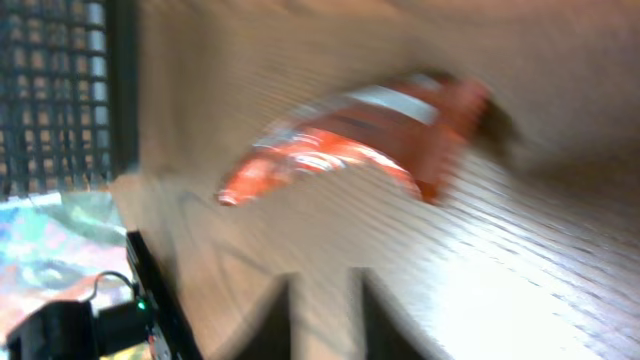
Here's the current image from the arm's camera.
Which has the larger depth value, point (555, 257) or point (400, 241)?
point (400, 241)
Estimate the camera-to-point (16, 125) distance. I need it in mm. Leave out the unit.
432
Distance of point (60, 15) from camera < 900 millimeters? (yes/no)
Yes
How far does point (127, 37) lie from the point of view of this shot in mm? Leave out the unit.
496
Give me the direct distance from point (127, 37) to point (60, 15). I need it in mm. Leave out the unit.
83
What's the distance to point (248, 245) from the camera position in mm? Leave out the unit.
272
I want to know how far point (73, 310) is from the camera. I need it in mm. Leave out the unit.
417
